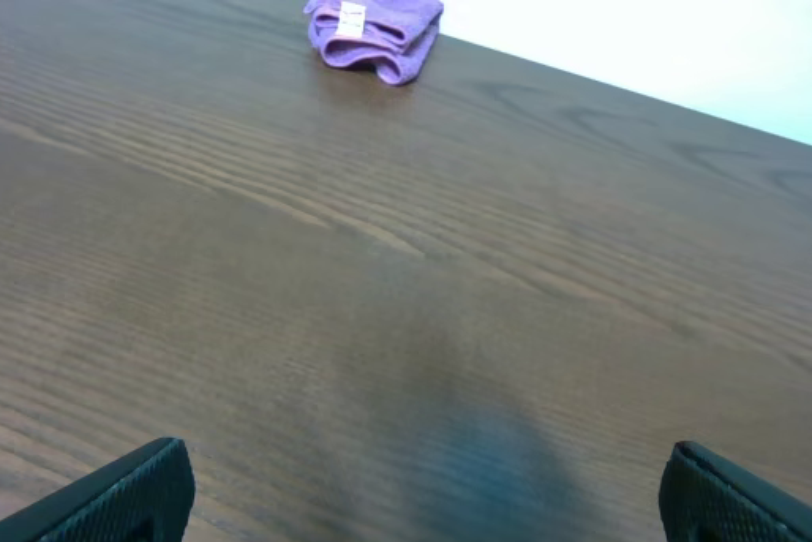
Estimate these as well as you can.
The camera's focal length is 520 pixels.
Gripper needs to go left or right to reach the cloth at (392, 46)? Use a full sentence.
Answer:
In this image, the cloth at (392, 46) sits on the gripper's left.
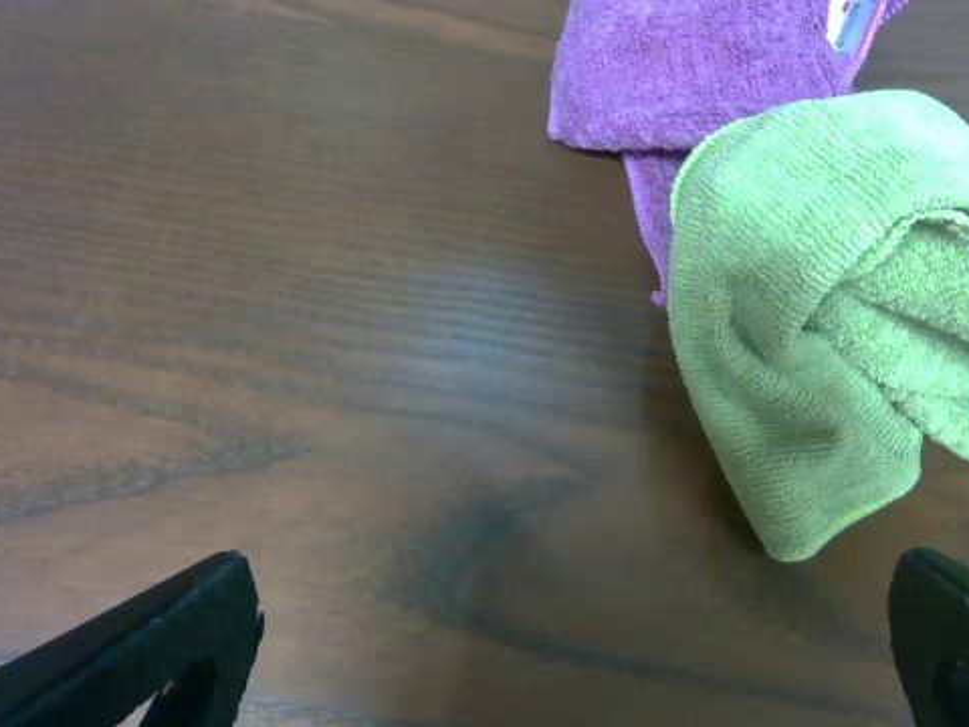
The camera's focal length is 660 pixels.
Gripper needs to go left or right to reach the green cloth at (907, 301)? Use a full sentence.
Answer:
In this image, the green cloth at (907, 301) sits on the gripper's right.
